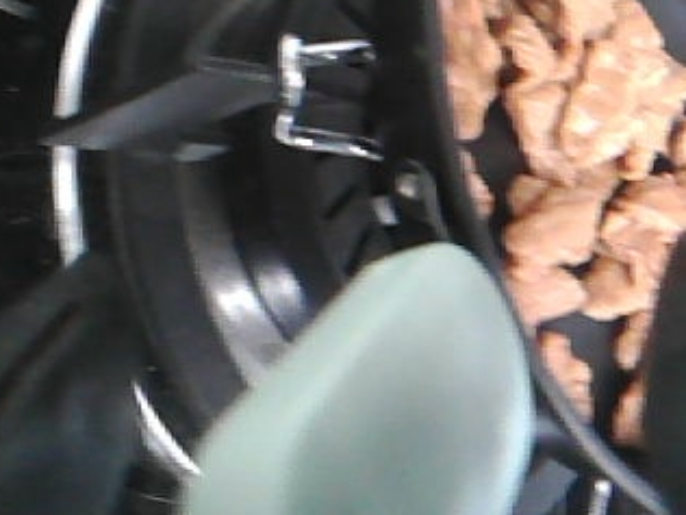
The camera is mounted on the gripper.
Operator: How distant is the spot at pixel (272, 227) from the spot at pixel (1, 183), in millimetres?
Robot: 51 mm.
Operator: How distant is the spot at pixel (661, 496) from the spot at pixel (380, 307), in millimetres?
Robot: 39 mm.
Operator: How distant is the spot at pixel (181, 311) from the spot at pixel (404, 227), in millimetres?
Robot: 58 mm.
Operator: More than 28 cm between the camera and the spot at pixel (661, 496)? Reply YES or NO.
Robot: NO.
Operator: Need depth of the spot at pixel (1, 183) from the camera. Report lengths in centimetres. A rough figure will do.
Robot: 21 cm.
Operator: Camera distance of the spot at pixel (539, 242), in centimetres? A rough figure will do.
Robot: 20 cm.
